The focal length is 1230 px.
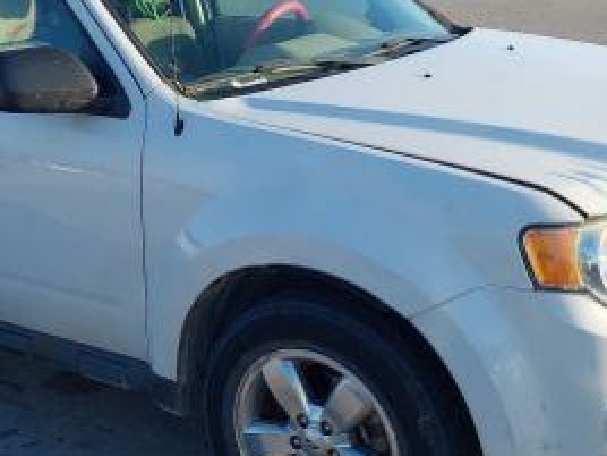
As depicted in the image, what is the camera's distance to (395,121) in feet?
11.2

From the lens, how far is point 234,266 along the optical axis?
342cm

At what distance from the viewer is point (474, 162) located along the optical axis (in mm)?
3161

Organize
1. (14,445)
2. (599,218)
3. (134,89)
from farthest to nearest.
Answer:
(14,445)
(134,89)
(599,218)

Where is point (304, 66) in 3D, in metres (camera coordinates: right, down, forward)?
(0.00, -0.52, 4.01)

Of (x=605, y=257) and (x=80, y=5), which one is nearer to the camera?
(x=605, y=257)

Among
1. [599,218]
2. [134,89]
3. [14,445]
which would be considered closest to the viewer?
[599,218]

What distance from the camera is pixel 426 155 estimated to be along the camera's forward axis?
3.20m

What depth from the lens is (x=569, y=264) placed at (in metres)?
2.99

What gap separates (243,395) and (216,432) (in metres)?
0.18

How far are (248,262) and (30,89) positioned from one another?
32.5 inches

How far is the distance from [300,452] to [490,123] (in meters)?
1.06

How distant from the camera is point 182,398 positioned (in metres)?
3.74

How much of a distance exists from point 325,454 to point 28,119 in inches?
55.9

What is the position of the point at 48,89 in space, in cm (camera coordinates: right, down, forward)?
(-75, -41, 357)

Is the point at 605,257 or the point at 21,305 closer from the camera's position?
the point at 605,257

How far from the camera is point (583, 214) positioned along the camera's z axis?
3.01 m

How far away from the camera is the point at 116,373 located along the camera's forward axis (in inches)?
154

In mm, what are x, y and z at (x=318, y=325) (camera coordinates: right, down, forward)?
(38, 260, 3304)

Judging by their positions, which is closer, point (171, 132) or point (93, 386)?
point (171, 132)

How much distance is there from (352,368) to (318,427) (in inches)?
9.7

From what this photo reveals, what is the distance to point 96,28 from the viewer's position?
3.80 metres

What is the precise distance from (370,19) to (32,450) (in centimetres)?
198
